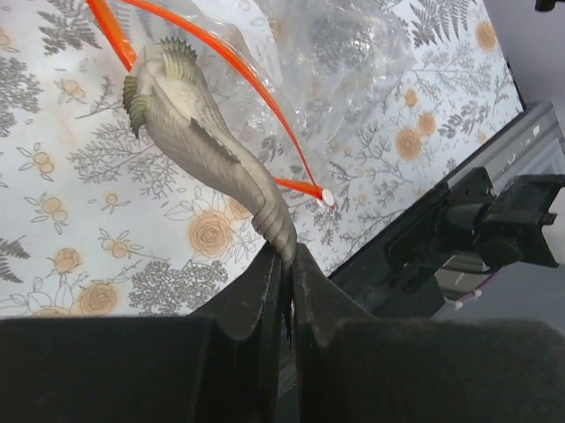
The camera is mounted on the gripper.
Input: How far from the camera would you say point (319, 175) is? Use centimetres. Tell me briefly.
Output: The range from the camera to point (319, 175) is 41.0 centimetres.
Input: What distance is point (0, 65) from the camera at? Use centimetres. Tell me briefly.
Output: From the lens, point (0, 65) is about 28.7 centimetres away.
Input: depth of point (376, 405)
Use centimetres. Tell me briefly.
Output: In this image, the depth of point (376, 405) is roughly 3.2 centimetres.
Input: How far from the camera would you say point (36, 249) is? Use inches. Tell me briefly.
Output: The depth of point (36, 249) is 11.8 inches.
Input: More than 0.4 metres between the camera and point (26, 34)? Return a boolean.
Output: False
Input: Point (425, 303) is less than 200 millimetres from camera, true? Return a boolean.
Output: False
